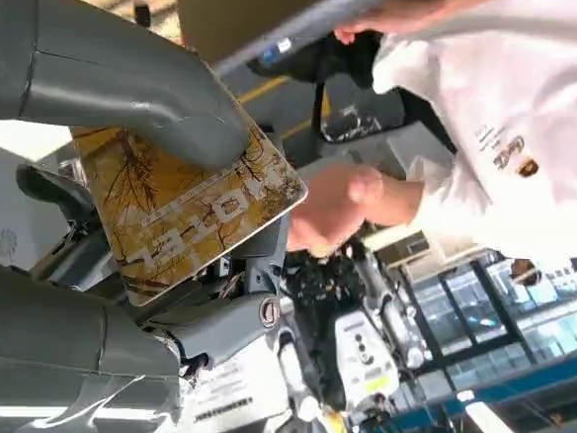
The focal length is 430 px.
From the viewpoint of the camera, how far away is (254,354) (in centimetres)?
821.4

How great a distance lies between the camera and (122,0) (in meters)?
0.382

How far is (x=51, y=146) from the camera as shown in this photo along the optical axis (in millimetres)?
546

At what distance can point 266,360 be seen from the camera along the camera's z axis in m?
8.188

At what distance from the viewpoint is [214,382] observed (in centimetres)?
809.4

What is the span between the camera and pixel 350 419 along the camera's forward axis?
1.920 meters

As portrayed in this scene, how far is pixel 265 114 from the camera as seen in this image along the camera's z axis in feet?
7.390

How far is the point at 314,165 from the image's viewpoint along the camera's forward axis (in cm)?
312.6

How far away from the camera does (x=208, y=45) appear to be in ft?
0.574
